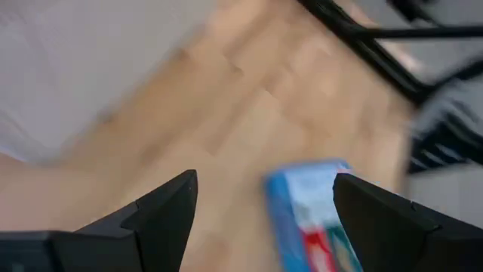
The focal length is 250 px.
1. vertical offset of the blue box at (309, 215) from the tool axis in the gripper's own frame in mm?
134 mm down in the tool frame.
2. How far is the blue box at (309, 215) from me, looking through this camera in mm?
Its depth is about 297 mm.
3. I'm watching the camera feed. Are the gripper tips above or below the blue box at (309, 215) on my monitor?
In the image, the gripper tips are above the blue box at (309, 215).
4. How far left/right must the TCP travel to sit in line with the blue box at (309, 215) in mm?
Roughly 70 mm right.
